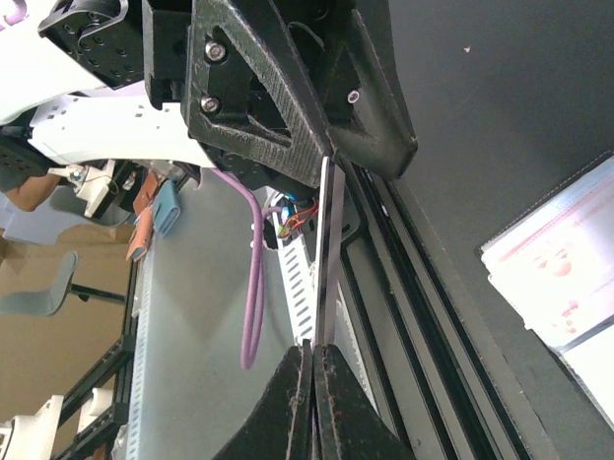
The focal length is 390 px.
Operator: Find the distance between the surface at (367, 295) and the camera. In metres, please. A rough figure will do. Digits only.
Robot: 0.34
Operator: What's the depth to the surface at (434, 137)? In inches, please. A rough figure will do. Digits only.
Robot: 14
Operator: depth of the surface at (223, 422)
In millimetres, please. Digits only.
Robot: 418
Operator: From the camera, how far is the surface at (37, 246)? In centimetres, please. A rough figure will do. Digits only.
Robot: 269
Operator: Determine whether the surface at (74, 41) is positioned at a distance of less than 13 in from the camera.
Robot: yes
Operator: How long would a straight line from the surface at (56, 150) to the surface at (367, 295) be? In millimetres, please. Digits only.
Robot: 348
